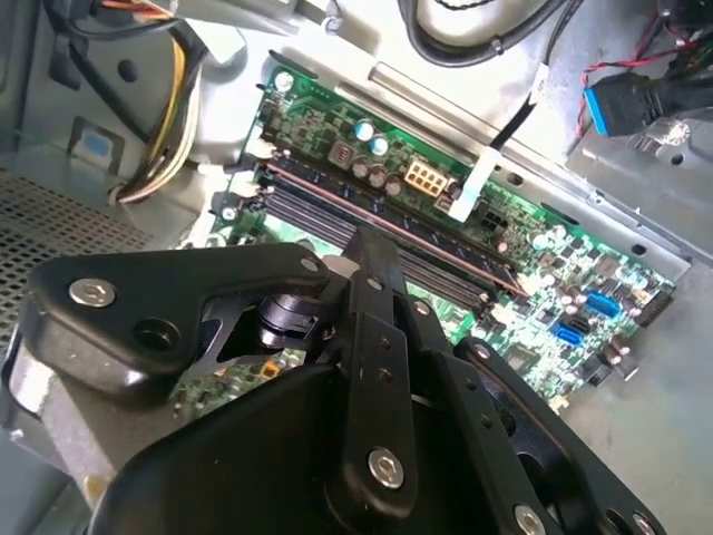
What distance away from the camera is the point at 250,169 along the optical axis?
0.208 metres

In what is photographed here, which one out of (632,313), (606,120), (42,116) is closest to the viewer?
(606,120)

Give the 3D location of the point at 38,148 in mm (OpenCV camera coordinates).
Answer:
(-162, -60, 223)

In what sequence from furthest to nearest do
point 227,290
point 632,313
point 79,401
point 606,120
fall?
point 632,313 > point 606,120 > point 227,290 > point 79,401

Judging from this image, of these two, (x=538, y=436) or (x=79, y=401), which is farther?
(x=538, y=436)

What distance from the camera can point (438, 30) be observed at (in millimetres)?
204

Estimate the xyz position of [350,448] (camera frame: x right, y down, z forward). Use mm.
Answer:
(-1, 26, 62)

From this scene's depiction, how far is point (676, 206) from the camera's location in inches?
5.77

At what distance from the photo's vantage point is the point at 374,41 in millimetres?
206

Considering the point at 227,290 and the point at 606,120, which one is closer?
the point at 227,290

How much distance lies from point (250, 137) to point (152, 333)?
0.155 m

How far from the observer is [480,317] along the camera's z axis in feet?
0.782

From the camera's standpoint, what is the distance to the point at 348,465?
60 millimetres

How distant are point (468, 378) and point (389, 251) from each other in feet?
0.210

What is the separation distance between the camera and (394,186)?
0.210 meters

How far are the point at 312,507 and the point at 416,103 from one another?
0.646 ft

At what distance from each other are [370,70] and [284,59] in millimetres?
40

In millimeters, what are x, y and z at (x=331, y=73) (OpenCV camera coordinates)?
(-11, -91, 207)

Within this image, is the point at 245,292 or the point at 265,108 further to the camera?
the point at 265,108

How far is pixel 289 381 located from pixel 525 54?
19.5 cm

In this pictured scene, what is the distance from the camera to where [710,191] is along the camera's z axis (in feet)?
0.446

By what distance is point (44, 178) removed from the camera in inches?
7.99
